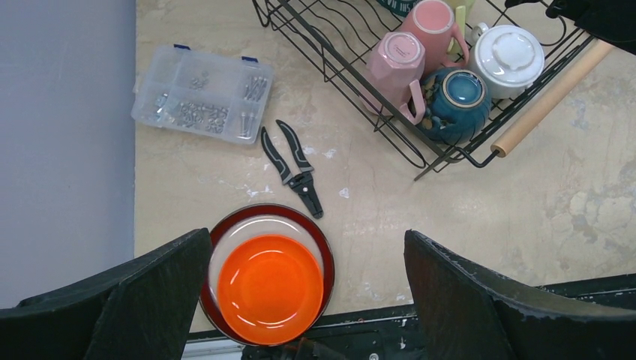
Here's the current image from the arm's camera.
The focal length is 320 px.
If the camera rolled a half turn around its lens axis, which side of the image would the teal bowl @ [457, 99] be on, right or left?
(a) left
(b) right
a
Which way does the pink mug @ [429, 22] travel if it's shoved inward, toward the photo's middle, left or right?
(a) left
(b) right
a
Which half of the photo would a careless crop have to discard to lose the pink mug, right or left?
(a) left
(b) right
b
